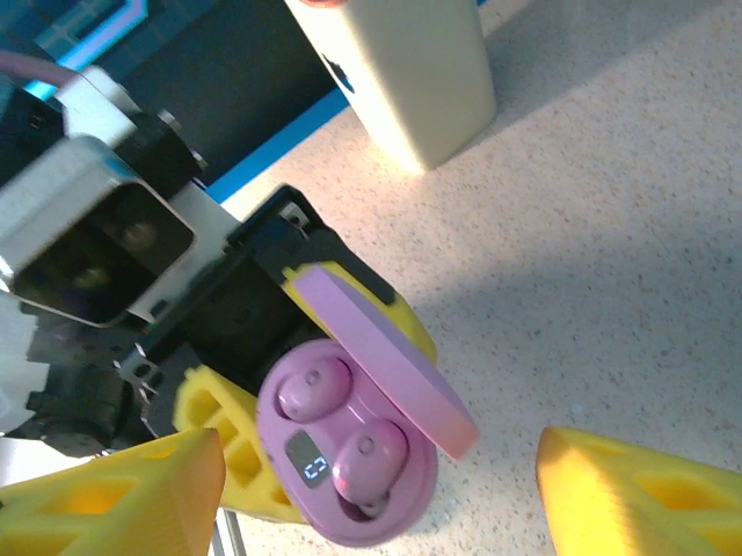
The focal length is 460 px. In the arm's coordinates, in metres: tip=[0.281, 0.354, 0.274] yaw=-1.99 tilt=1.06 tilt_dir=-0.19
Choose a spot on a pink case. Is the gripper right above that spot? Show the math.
Pink case: at (400, 388)
Going straight down, the gripper lands at: (415, 469)
Error right in the image ≈ 0.008 m (as if seen from straight overhead; perspective puts the point's pixel left of the landing spot)
Error up in the image ≈ 0.010 m
Image right, in the arm's axes = (cos(yaw), sin(yaw)) = (cos(-1.99), sin(-1.99)) = (-0.407, -0.913)
Image up, in the arm's axes = (-sin(yaw), cos(yaw)) = (0.913, -0.407)
Move = error right × image right + error up × image up = 0.008 × (-0.407, -0.913) + 0.010 × (0.913, -0.407) = (0.006, -0.011) m
New position = tip + move = (0.281, 0.354) + (0.006, -0.011) = (0.287, 0.343) m
Length of the move = √(0.006² + (-0.011)²) = 0.013 m
Lined up (within 0.02 m)? 0.013 < 0.02, so yes
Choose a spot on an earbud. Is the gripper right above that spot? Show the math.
Earbud: at (318, 388)
Going straight down, the gripper lands at: (415, 469)
Error right in the image ≈ -0.024 m
Error up in the image ≈ 0.021 m
Image right, in the arm's axes = (cos(yaw), sin(yaw)) = (cos(-1.99), sin(-1.99)) = (-0.407, -0.913)
Image up, in the arm's axes = (-sin(yaw), cos(yaw)) = (0.913, -0.407)
Move = error right × image right + error up × image up = -0.024 × (-0.407, -0.913) + 0.021 × (0.913, -0.407) = (0.029, 0.013) m
New position = tip + move = (0.281, 0.354) + (0.029, 0.013) = (0.310, 0.367) m
Length of the move = √(0.029² + 0.013²) = 0.032 m
Lined up (within 0.02 m)? 0.032 ≥ 0.02, so no
